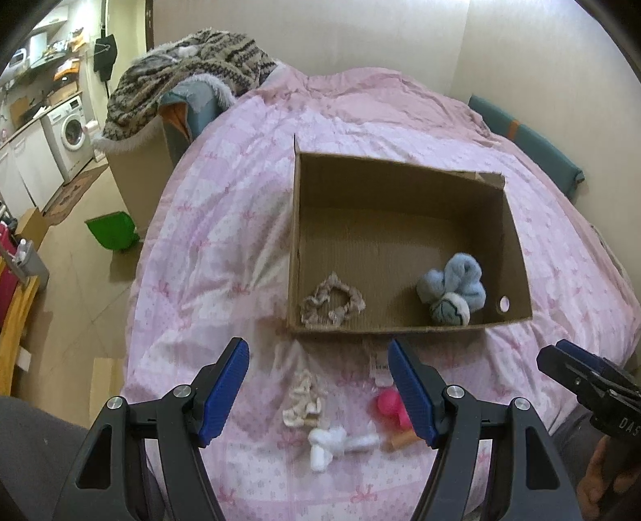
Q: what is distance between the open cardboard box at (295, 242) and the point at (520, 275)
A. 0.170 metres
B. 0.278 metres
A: B
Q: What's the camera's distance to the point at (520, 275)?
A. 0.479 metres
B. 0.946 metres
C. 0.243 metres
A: C
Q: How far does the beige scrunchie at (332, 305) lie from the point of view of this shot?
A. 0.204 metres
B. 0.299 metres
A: B
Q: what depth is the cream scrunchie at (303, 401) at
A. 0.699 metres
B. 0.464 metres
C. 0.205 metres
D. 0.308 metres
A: C
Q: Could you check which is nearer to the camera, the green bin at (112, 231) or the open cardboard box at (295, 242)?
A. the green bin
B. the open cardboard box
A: B
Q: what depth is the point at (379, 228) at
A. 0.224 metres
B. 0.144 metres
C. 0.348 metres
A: C
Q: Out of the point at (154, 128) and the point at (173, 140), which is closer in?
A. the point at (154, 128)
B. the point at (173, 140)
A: B
